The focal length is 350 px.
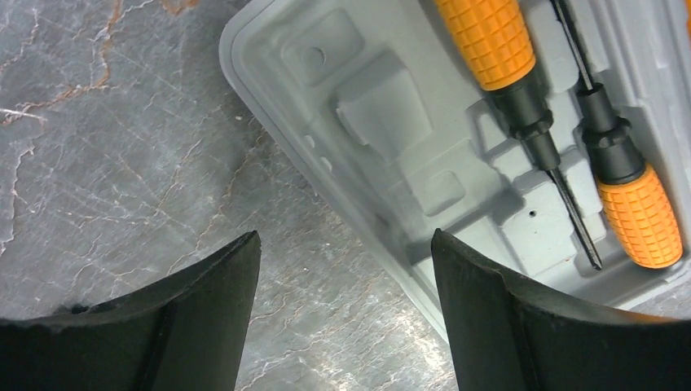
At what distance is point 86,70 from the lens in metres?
0.13

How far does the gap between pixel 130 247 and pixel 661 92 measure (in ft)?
0.74

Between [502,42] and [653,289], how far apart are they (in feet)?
0.46

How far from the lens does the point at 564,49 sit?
0.399 feet

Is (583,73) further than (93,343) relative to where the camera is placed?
Yes

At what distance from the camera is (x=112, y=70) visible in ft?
0.43

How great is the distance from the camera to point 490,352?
8.9 cm

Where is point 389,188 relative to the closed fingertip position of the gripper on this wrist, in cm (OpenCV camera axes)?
(1.9, -2.2, 0.4)

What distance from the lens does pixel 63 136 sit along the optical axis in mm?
141

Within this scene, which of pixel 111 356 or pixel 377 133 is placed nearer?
pixel 111 356

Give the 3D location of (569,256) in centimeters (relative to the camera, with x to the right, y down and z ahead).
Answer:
(10.1, 2.7, 16.3)

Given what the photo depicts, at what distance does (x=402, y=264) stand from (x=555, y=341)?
0.308ft

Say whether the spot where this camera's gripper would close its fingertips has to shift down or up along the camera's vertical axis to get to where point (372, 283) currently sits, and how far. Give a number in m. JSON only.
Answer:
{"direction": "down", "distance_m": 0.027}

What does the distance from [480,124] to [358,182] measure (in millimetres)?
54

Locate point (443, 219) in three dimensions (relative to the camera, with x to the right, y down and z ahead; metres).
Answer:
(0.042, 0.010, 0.161)

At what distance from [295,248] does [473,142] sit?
94 mm

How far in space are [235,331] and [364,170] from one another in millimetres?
78

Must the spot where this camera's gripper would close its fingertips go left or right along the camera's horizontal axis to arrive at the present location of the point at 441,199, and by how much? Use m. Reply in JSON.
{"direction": "right", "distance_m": 0.042}

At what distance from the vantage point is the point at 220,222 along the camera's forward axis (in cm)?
16.2

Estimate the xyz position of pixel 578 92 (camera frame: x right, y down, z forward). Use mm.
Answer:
(85, -39, 131)

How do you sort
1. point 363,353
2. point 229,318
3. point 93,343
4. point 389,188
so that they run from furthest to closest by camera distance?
point 363,353, point 389,188, point 229,318, point 93,343

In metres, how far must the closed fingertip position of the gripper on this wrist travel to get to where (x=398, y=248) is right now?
0.03

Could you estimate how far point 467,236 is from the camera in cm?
16.1

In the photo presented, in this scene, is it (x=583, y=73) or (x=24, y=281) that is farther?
(x=24, y=281)

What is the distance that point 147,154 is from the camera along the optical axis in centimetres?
14.6

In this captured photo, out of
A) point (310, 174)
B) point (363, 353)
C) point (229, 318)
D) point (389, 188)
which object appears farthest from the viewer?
point (363, 353)

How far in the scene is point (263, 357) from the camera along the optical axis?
20.1cm
